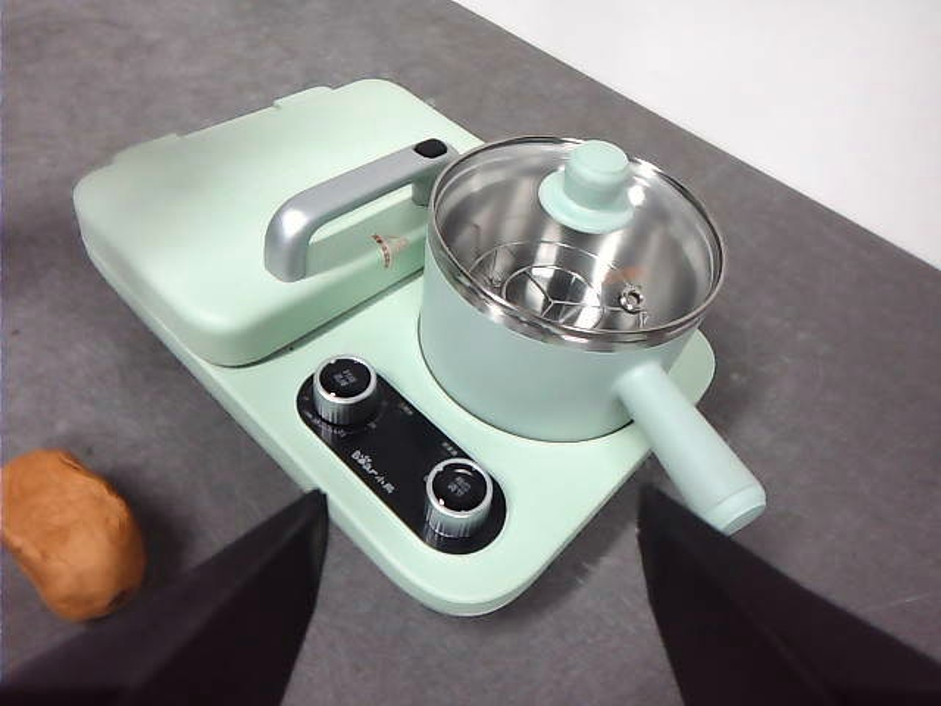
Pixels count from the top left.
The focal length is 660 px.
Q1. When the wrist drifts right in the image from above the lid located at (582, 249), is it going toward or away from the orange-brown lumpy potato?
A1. away from

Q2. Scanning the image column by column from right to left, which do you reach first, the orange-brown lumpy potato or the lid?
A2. the lid

